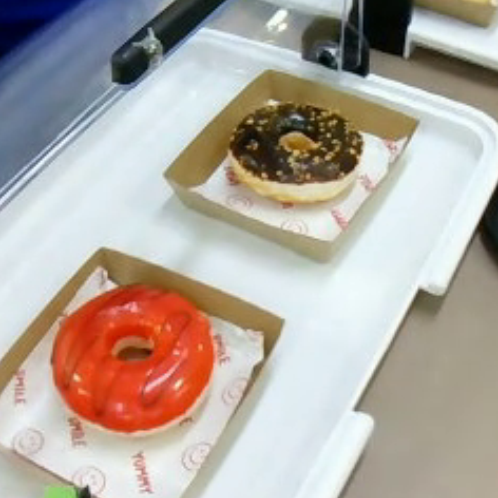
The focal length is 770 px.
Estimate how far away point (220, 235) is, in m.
0.516
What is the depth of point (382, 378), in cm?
44.2
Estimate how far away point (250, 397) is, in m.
0.427
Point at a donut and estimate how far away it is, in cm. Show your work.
Position in the image: (146, 389)
Edges: (51, 359), (214, 359)
Apparent span = 214 − 51 = 163 px
Actual span ≈ 9.1 cm
Depth = focal length × actual span ÷ apparent span = 770 × 9.1 ÷ 163 = 43.0 cm
